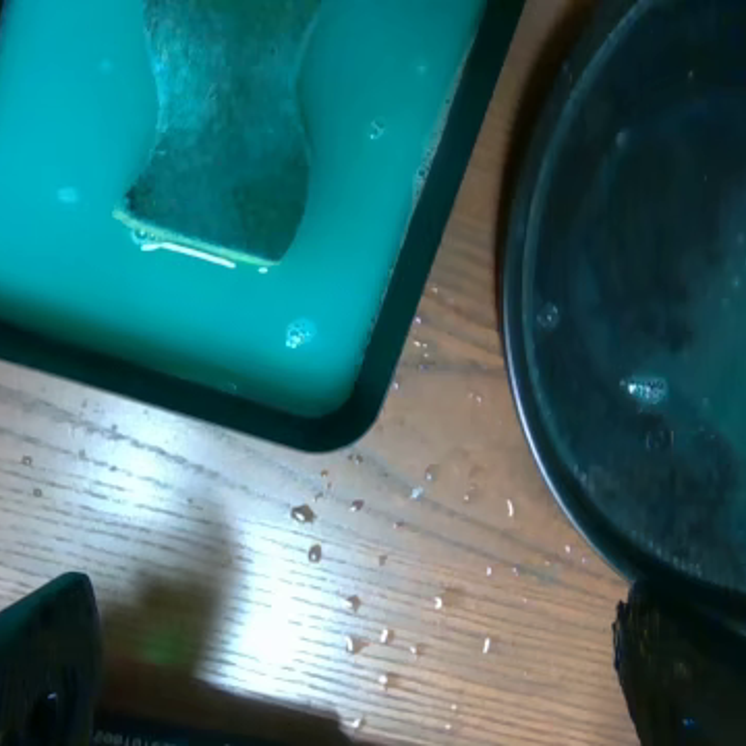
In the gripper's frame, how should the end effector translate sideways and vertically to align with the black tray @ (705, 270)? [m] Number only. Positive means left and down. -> (-0.159, 0.020)
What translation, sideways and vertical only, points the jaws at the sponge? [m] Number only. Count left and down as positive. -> (0.047, -0.040)
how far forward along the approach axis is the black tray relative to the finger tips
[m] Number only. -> 0.227
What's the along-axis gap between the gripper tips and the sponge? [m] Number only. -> 0.183
